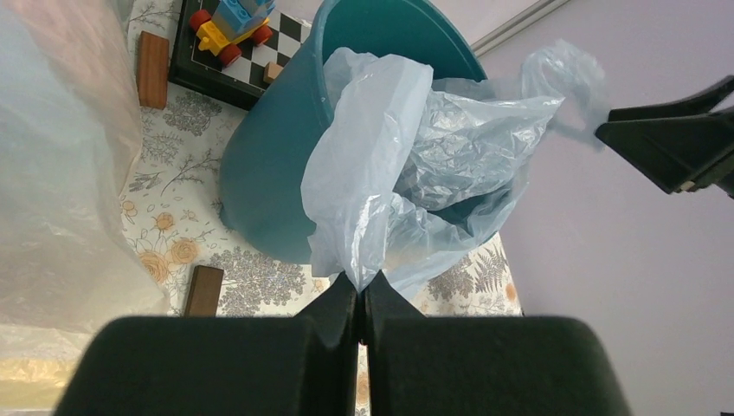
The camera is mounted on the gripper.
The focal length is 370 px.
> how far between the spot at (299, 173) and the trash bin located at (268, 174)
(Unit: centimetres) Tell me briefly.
Straight line: 5 cm.
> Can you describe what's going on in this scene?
A black gripper at the bottom of the view is pinching a thin, translucent bag that sits in the mouth of a tilted-looking teal bucket, while another black gripper reaches in from the right. Around them are a floral-patterned surface, a few wooden blocks, a checkered board with a toy vehicle on it, and more pale plastic on the left.
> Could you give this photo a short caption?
A gripper holds the edge of a thin plastic bag over a teal bin.
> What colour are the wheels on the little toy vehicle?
Red
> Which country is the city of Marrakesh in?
Morocco
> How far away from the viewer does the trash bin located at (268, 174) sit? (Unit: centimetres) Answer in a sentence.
I'd say 33 cm.
